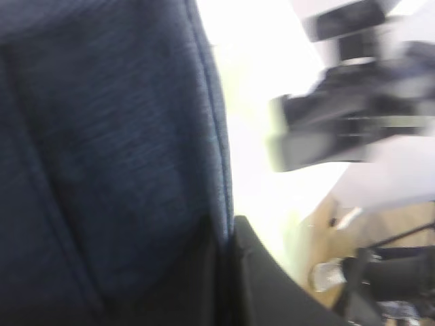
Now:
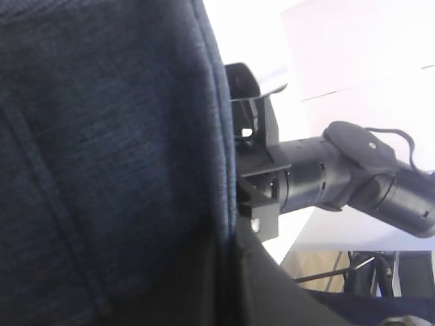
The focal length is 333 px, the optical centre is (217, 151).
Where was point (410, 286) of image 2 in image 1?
out of view
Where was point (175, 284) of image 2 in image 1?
on the gripper
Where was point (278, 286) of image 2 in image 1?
on the gripper
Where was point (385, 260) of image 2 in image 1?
out of view
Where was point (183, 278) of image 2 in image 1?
on the gripper
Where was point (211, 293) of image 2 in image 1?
on the gripper
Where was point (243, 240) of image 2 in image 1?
on the gripper
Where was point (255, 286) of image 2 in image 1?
on the gripper
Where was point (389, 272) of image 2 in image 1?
out of view
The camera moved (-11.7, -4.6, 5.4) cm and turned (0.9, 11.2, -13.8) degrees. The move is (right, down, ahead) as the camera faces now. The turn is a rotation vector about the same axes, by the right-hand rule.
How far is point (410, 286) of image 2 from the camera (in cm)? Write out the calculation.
Same point in image 1: out of view, so can't triangulate
Estimated depth ≈ 153.6 cm
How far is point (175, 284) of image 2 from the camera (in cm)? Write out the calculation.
Same point in image 1: it moves with the camera, so can't triangulate
Estimated depth ≈ 7.6 cm
